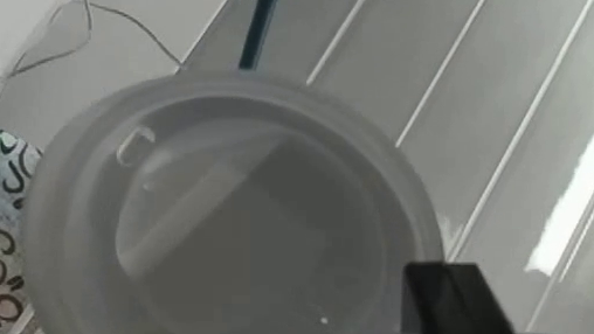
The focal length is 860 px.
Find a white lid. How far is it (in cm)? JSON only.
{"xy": [227, 225], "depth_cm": 19.7}
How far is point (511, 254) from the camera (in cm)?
81.4
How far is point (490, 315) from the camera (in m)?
0.142
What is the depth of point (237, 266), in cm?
19.6
